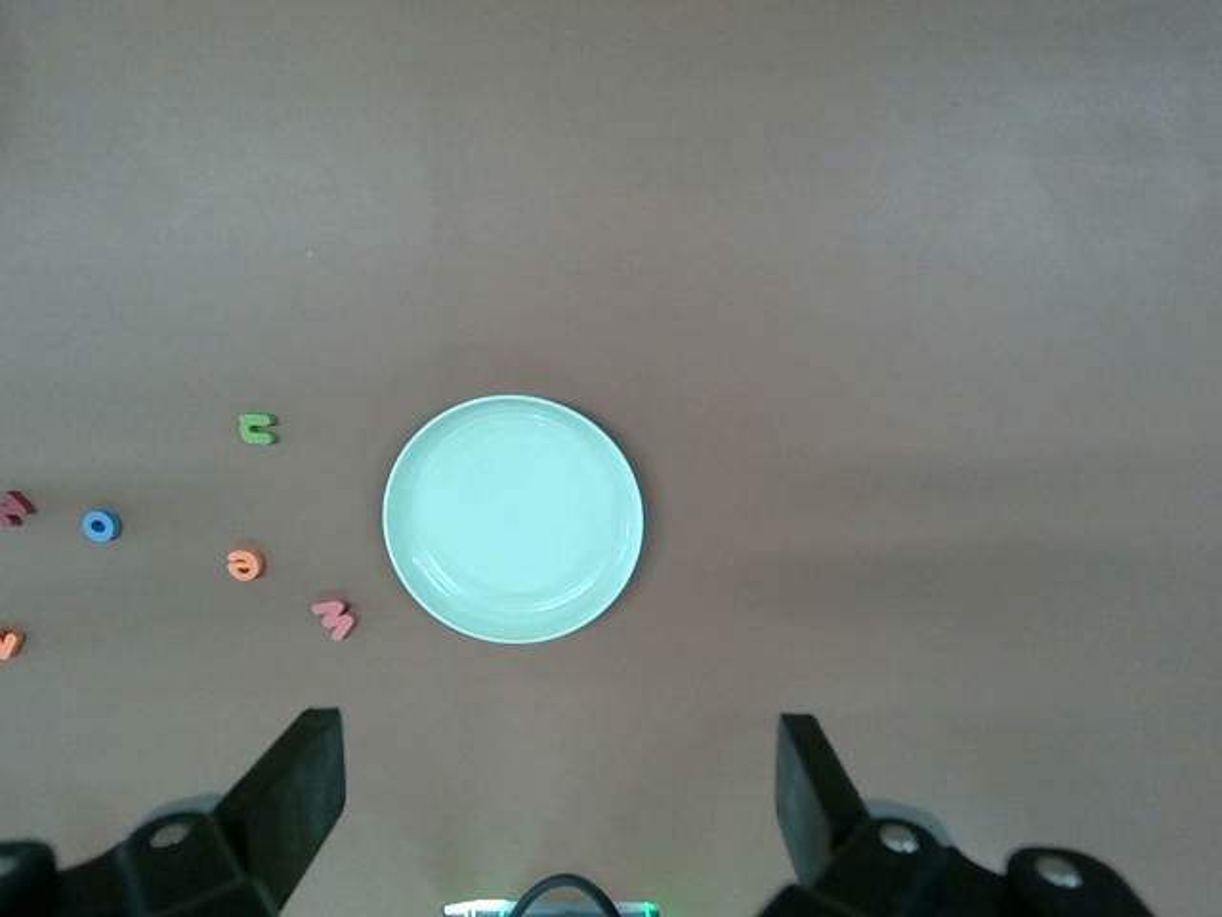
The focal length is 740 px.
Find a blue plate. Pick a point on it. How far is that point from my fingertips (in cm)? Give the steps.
Where the fingertips would meet: at (567, 730), depth ≈ 16.4 cm
Blue plate: at (510, 507), depth ≈ 58.5 cm
Ahead = object depth − fingertip depth = 58.5 − 16.4 = 42.1 cm
Right of the fingertips ≈ -7.2 cm
Down from the fingertips ≈ -2.4 cm
Distance = √(ahead² + right² + down²) = √(42.1² + (-7.2)² + (-2.4)²) = 42.8 cm
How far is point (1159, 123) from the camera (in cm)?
52.4
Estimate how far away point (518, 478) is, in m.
0.579
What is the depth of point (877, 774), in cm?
63.9
